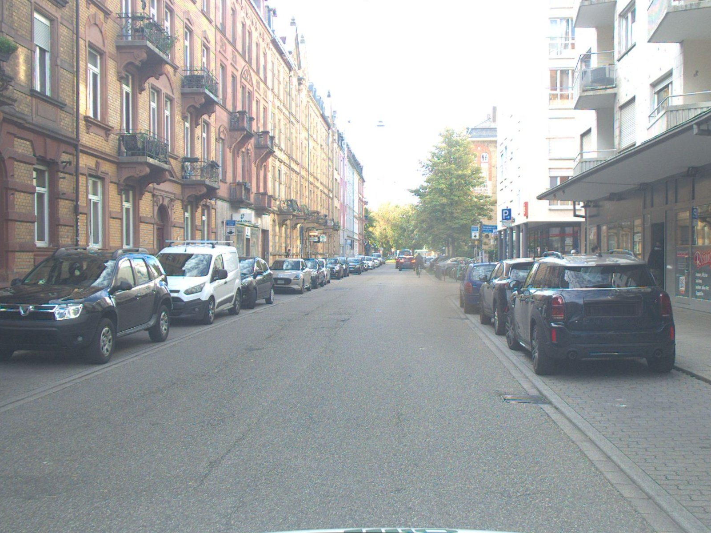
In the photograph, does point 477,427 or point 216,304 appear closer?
point 477,427

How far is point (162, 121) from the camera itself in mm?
27305

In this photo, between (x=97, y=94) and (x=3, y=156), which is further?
(x=97, y=94)

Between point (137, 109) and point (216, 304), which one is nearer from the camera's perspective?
point (216, 304)

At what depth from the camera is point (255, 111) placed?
43369 millimetres

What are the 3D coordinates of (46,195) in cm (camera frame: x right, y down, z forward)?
(-826, -181, 1930)

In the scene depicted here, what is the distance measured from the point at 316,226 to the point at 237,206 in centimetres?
2819

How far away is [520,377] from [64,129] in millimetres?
15139

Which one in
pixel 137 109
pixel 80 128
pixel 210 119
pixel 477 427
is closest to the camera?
pixel 477 427

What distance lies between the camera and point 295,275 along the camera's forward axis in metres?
30.9

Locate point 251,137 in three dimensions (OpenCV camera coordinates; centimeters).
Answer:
(-566, -674, 3912)

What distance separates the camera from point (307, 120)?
6619 cm

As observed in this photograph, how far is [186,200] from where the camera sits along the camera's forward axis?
29806 mm

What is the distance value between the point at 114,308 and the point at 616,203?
1852 cm

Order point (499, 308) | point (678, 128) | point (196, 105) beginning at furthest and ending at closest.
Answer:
point (196, 105) > point (499, 308) > point (678, 128)

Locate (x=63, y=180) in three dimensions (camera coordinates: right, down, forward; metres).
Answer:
(-7.93, -2.21, 19.54)

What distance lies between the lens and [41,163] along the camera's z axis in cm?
1891

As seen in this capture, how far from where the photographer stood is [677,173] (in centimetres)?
1887

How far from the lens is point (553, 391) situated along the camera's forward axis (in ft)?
27.9

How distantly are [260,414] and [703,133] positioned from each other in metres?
9.55

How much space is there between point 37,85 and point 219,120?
55.7 ft

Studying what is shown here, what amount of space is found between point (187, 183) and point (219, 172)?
2325mm

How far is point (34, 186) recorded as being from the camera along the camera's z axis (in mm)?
18012
